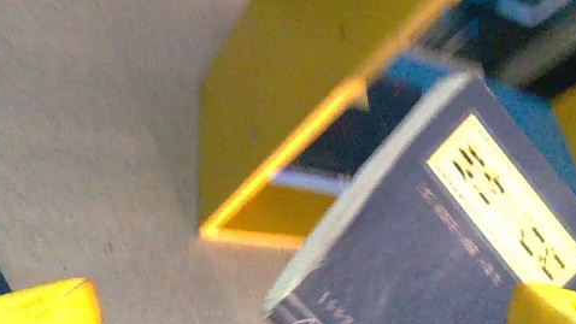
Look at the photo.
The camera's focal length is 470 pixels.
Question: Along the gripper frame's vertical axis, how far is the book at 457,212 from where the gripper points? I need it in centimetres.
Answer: Move the gripper 4 cm down.

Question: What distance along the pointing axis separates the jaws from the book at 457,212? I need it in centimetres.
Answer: The book at 457,212 is 9 cm ahead.

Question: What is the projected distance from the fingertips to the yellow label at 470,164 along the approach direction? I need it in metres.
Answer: Roughly 0.10 m.

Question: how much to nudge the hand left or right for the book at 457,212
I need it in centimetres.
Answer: Something like 6 cm right.

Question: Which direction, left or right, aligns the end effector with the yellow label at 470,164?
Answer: Should be right.

